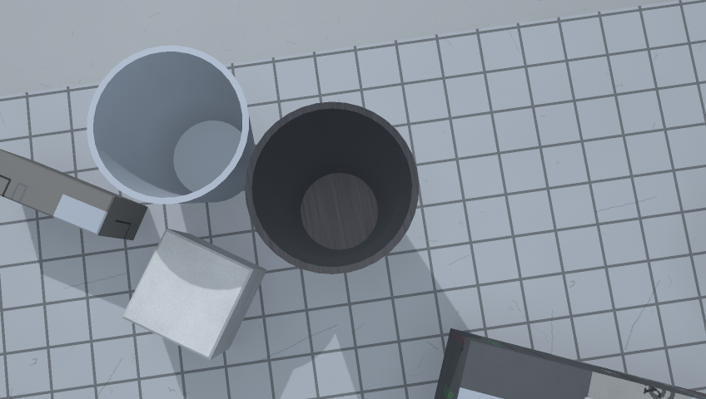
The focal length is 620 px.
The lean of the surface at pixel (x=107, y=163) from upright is 8°.
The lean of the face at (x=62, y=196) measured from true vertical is 90°.
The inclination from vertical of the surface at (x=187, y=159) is 90°.
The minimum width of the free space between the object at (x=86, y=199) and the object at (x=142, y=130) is 1.5 centimetres.
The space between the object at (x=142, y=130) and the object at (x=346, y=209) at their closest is 1.0 centimetres.
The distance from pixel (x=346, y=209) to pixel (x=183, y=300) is 10.8 centimetres.
